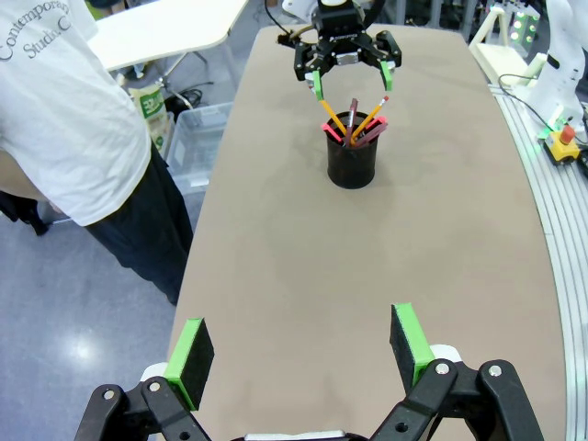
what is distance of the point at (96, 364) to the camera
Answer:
1.321 meters
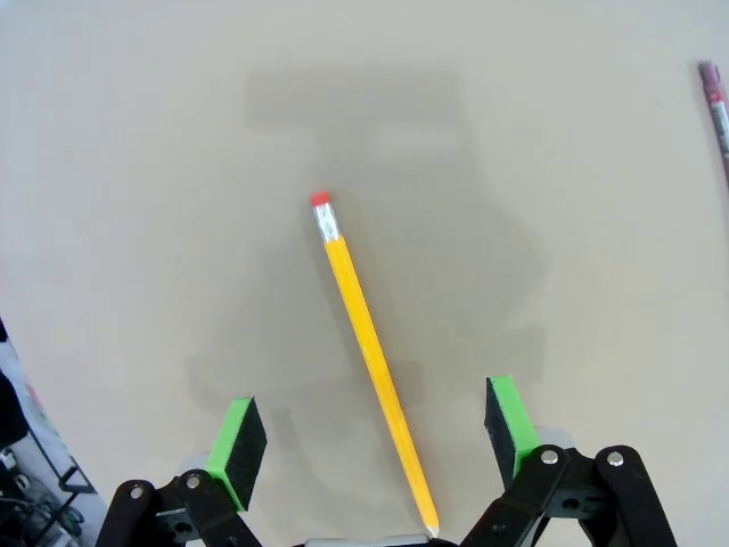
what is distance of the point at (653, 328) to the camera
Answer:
0.162 meters
